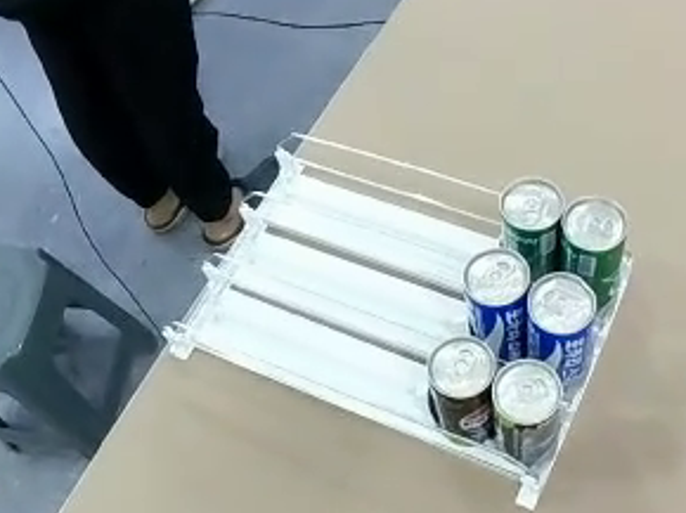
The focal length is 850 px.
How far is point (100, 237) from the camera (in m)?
2.090
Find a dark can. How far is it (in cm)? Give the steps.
Pixel: (462, 367)
Edge pixels: (431, 390), (490, 390)
Size in the image = 490 - 431 = 59 px
Actual size ~ 4.4 cm
Depth = focal length * actual size / size in the image = 850 * 4.4 / 59 = 63.4 cm
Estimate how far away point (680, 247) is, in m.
0.772
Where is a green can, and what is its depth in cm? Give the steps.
Pixel: (594, 228)
Edge pixels: (561, 252), (623, 252)
Size in the image = 623 - 561 = 62 px
Actual size ~ 4.9 cm
Depth = focal length * actual size / size in the image = 850 * 4.9 / 62 = 67.2 cm
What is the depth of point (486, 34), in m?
0.940
